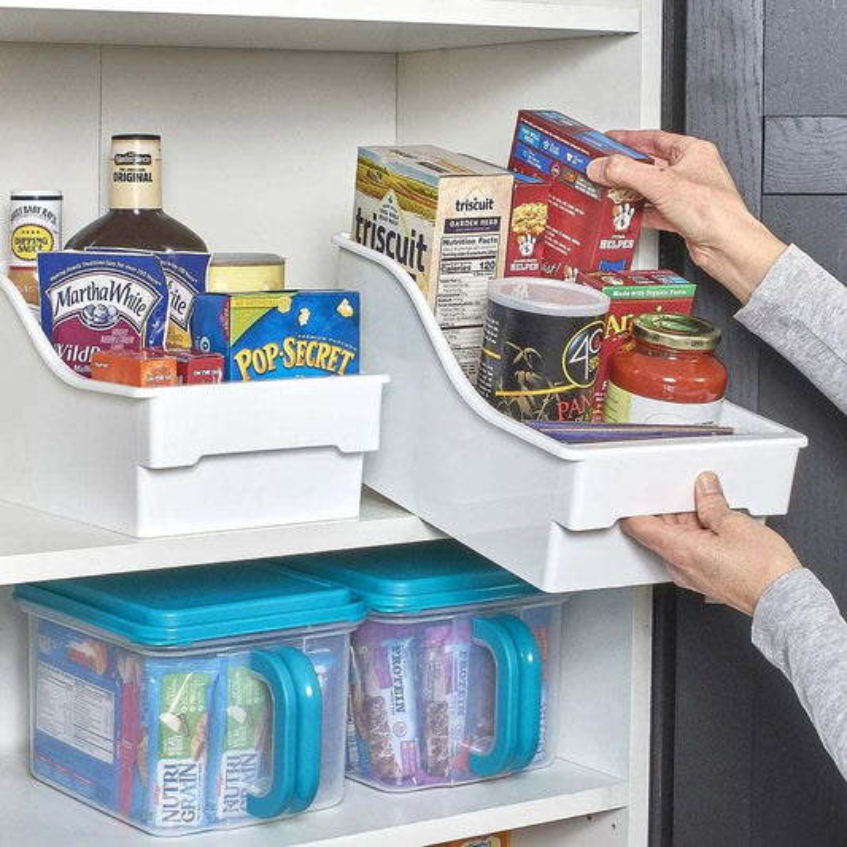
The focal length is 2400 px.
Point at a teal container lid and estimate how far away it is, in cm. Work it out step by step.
Pixel: (197, 603)
Opposite edges: (16, 599), (359, 603)
Apparent size = √((359 - 16)² + (603 - 599)²) = 343 px
Actual size ≈ 25.9 cm
Distance from the camera = focal length · actual size / apparent size = 2400 · 25.9 / 343 = 181.2 cm
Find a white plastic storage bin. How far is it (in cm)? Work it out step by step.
Pixel: (531, 467)
Opposite edges: (363, 366), (782, 512)
Apparent size = √((782 - 363)² + (512 - 366)²) = 444 px
Actual size ≈ 32.1 cm
Distance from the camera = focal length · actual size / apparent size = 2400 · 32.1 / 444 = 173.5 cm
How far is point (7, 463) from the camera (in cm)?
179.9
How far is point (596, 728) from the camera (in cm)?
197.1
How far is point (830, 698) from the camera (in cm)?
164.6
